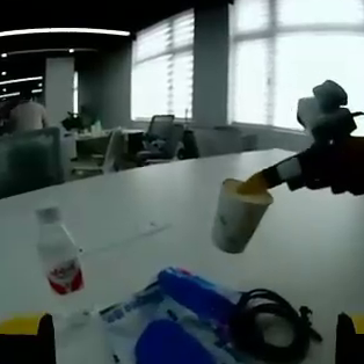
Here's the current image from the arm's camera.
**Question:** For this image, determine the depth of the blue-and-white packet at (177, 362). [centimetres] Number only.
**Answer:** 24.0

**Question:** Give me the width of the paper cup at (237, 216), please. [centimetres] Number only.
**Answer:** 5.6

